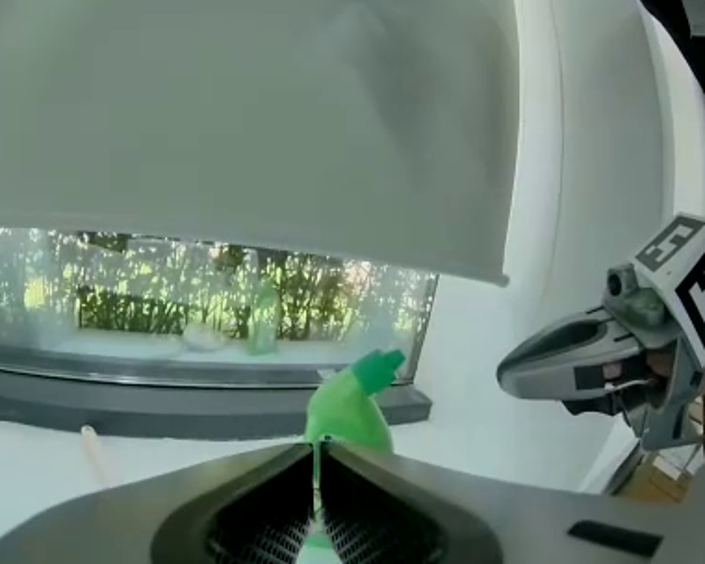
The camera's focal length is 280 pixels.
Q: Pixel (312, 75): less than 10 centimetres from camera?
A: no
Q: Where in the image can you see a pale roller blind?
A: (208, 80)
